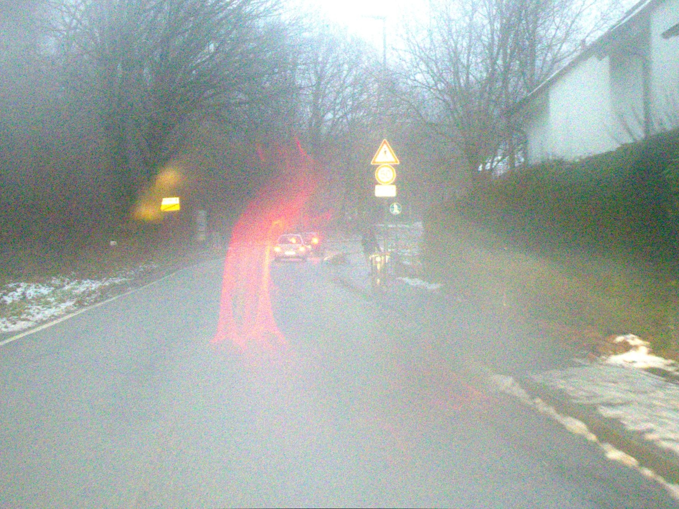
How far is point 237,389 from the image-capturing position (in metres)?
14.3

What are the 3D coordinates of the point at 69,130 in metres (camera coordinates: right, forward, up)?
(-7.99, 42.97, 3.65)

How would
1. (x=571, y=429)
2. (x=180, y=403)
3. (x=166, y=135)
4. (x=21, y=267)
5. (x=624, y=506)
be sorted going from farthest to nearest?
(x=166, y=135)
(x=21, y=267)
(x=180, y=403)
(x=571, y=429)
(x=624, y=506)

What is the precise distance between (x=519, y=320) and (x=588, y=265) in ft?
15.8

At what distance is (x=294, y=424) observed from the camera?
1164 centimetres

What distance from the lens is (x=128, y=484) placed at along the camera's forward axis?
8881 mm

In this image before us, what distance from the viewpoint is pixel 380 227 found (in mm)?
43067

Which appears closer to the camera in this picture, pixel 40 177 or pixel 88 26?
pixel 40 177

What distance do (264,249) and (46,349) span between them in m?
49.2

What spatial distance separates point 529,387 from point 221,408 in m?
3.12

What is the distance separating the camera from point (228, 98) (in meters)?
67.0

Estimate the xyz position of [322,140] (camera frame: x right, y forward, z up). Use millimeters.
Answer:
(-510, 43031, 3351)

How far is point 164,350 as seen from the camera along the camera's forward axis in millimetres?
19026

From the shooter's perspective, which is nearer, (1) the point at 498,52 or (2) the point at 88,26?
(1) the point at 498,52

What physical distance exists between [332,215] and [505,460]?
3358cm

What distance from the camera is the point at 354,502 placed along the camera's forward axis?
27.1ft

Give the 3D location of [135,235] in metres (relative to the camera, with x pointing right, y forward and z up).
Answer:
(-8.94, 63.64, 0.82)

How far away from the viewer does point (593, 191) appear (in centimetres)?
1736

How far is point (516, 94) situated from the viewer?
47261mm

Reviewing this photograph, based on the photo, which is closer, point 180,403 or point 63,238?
point 180,403

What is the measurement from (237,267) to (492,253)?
42.9 m

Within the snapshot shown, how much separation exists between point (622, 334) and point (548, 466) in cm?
685

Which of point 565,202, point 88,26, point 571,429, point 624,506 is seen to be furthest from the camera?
point 88,26
